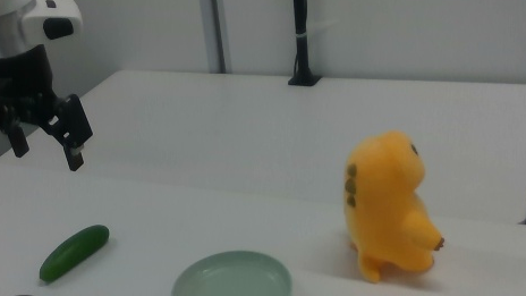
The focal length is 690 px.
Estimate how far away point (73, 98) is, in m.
0.823
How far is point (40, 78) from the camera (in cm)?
80.7
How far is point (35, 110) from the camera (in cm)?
83.6
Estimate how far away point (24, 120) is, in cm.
86.3
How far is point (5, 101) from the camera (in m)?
0.857
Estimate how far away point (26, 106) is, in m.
0.842
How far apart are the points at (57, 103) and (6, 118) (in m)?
0.088
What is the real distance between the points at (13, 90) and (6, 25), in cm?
8.1
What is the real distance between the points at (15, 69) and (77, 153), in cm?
13.3
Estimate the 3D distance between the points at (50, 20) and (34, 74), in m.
0.066
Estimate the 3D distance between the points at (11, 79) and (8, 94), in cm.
2.1
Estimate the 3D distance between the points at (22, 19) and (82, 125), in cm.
14.6
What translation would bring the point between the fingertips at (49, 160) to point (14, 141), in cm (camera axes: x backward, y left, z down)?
0.4, 4.5, -2.5
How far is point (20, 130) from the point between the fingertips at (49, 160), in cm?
5.5
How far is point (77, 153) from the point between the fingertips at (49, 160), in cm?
6.2
